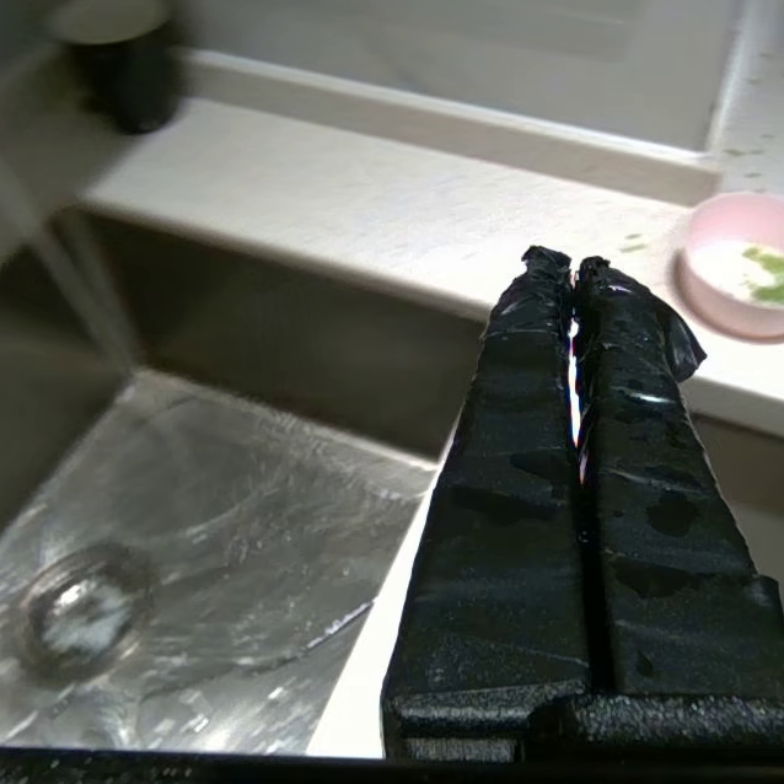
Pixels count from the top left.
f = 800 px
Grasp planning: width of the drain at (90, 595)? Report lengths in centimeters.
10.3 centimeters.
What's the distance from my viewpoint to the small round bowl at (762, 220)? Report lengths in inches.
24.5 inches.
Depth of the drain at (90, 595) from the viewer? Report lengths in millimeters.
663 millimeters.
